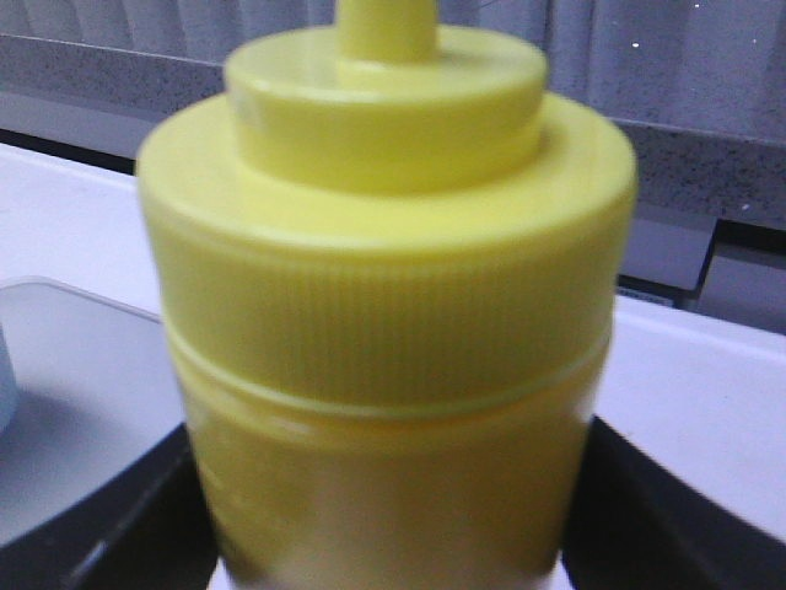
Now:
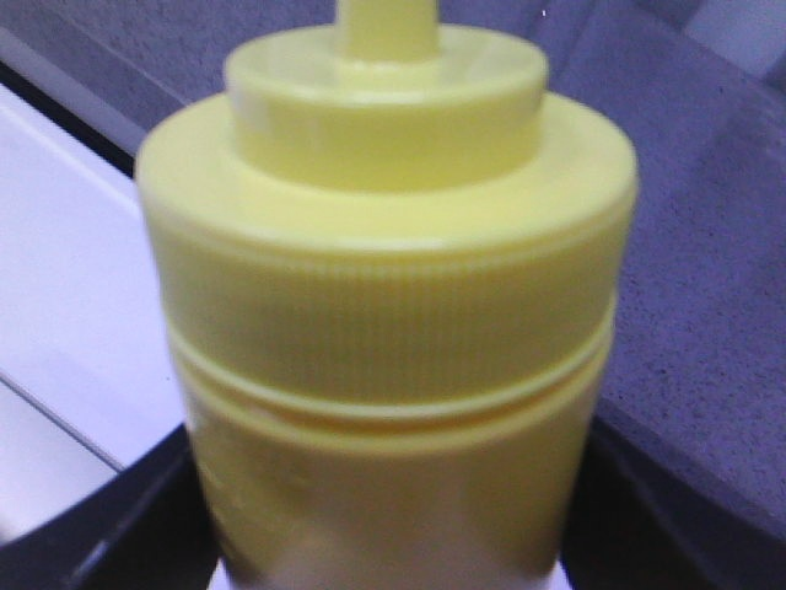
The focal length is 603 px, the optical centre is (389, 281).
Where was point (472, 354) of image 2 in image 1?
moved
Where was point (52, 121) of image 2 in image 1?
[117, 170]
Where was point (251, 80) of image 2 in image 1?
moved
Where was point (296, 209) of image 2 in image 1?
moved
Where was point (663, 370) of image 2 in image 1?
[770, 113]
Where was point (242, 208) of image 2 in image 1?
moved
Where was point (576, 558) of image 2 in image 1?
on the gripper
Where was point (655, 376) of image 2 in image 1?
[761, 118]
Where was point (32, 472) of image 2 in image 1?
[102, 343]
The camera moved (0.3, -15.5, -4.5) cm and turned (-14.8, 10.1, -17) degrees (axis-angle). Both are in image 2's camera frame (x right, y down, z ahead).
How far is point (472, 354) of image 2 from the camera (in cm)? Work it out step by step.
Match in image 1: it moved, so can't triangulate
Depth by eye ≈ 6.1 cm
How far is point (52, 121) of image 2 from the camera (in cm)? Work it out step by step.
Match in image 1: (117, 170)
Lens distortion: small
Corrected for the turn = (117, 170) rotated by (14.8, -10.1, 17) degrees = (19, -137)
Disparity in y = -137 - 121 = -258 px
Pixels from centre = -137 - 281 = -418 px
Depth = (focal length × move down - pixels from centre × move ahead) / disparity = (603 × (-15.5) - (-418) × (-4.5)) / (-258) = (-9346.5 - 1881) / (-258) = -11227.5 / (-258) = 43.5 cm
